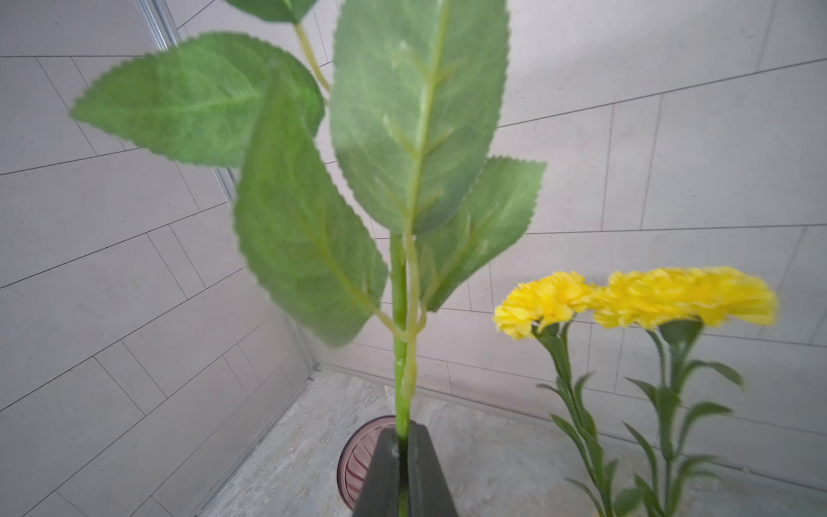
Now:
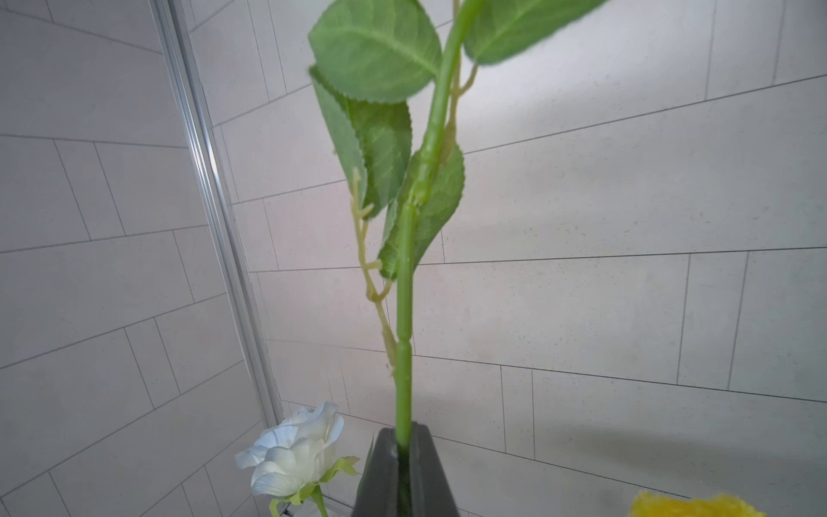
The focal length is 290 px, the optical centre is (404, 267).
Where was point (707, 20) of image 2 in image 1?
out of view
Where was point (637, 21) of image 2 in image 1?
out of view
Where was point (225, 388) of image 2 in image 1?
[244, 283]
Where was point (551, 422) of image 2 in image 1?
[502, 278]
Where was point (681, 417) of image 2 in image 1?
[600, 258]
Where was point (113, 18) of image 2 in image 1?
out of view
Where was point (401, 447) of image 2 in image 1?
on the gripper
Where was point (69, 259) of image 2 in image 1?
[87, 173]
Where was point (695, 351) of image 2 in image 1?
[612, 199]
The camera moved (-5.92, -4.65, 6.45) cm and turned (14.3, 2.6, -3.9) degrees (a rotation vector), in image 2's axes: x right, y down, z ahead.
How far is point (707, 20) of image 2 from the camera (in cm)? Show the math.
Match in image 1: out of view, so can't triangulate
Estimated depth ~ 21.6 cm
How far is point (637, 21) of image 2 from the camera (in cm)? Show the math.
Match in image 1: out of view, so can't triangulate
Estimated depth ~ 23.2 cm
